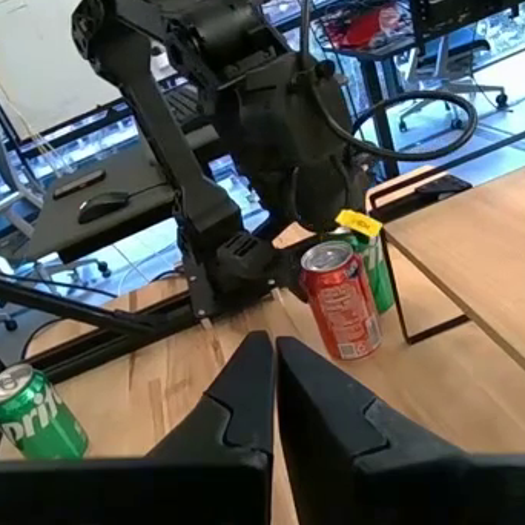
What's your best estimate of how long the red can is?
129 millimetres
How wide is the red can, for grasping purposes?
59 millimetres
